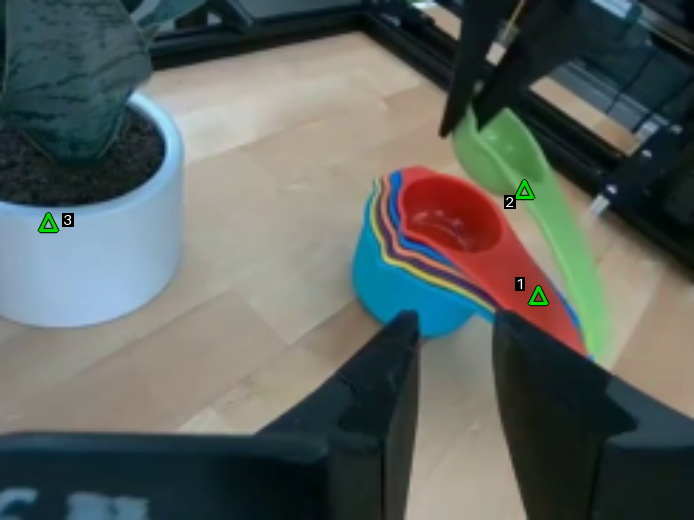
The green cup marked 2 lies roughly 124 mm from the fingertips.
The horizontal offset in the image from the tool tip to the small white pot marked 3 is 144 mm to the left.
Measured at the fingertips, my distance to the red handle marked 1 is 157 mm.
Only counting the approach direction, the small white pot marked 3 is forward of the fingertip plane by 83 mm.
